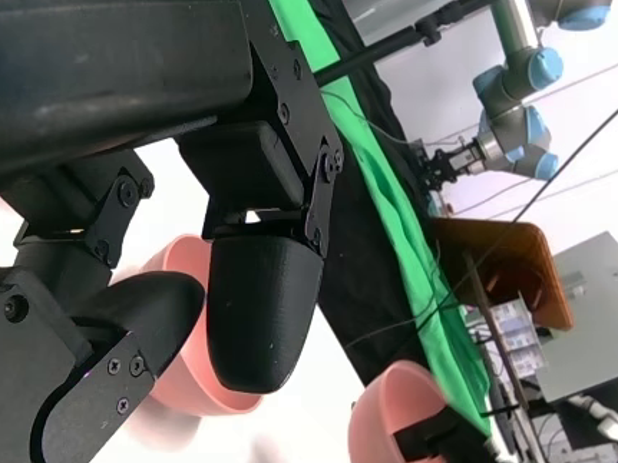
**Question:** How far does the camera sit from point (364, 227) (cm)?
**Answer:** 97.1 cm or so.

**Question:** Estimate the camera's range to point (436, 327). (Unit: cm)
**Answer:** Depth: 105.4 cm.

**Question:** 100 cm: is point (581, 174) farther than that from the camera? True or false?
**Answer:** True.

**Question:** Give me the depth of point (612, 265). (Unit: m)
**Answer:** It's roughly 1.590 m from the lens.

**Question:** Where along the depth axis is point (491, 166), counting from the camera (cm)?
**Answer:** About 144.1 cm.

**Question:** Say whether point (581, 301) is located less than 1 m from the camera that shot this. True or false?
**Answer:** False.

